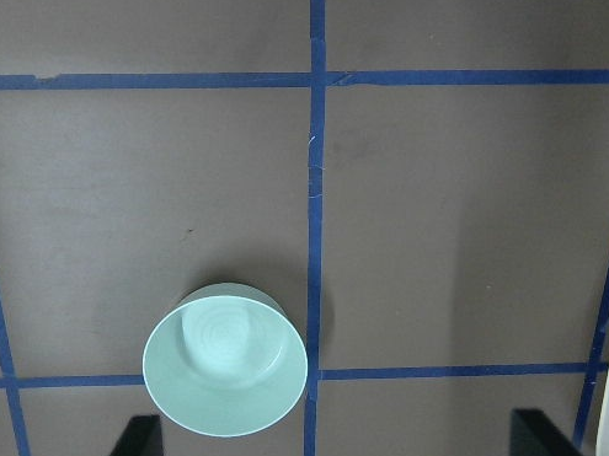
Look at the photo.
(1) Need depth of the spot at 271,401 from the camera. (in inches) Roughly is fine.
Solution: approximately 18in
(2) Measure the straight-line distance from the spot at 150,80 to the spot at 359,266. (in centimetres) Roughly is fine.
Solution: approximately 21cm
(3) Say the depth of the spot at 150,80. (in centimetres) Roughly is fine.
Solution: approximately 38cm
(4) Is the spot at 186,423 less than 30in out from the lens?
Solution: yes
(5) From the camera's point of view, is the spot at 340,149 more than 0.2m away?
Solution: yes
